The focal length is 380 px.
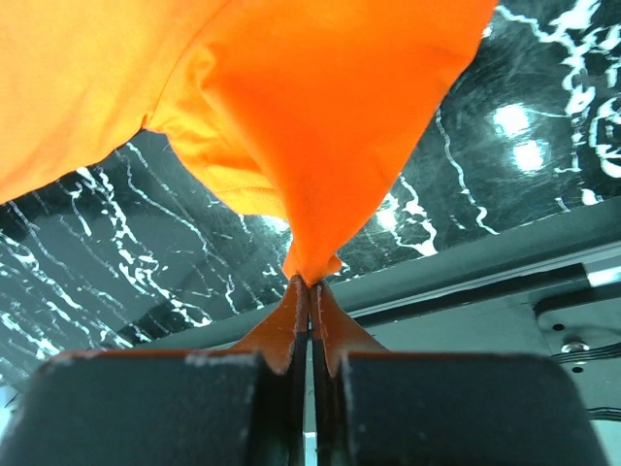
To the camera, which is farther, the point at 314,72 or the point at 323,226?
the point at 314,72

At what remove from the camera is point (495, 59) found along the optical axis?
0.537 feet

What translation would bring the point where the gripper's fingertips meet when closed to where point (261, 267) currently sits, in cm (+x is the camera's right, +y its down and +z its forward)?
(-3.7, 0.3, 12.8)

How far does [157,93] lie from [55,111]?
0.078 m

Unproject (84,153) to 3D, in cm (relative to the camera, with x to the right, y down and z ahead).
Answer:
(-15.5, -5.6, 25.5)

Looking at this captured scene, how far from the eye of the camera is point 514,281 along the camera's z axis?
9.27 inches

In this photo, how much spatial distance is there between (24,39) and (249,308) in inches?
8.79

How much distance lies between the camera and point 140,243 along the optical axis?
0.982 feet

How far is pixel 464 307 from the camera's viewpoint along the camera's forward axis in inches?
9.62

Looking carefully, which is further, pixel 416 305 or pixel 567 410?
pixel 416 305

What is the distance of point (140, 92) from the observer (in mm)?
217

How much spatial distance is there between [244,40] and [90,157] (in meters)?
0.150

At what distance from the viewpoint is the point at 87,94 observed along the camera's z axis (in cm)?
22.7

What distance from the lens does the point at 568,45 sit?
15.4 centimetres

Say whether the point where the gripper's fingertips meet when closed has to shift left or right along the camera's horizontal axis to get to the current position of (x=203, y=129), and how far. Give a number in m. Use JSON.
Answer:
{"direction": "left", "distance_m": 0.060}

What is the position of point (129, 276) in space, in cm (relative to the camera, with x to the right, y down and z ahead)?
(-16.0, 3.4, 32.8)

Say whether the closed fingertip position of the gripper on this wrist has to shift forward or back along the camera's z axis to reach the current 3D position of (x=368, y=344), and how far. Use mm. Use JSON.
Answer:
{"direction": "back", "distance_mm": 64}

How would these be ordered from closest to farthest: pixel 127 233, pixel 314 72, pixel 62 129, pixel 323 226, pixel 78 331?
pixel 323 226
pixel 314 72
pixel 62 129
pixel 127 233
pixel 78 331

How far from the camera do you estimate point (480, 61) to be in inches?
6.51

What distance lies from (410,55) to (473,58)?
0.029 m

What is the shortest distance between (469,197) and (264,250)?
138 mm

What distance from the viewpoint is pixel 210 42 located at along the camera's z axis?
0.181m

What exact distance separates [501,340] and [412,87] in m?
0.178

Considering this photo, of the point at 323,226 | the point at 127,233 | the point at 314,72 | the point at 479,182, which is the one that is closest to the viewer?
the point at 323,226

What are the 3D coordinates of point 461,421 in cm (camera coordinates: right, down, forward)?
(1.2, 1.5, 3.1)

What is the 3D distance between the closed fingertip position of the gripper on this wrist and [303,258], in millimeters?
13

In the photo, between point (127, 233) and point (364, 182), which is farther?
point (127, 233)
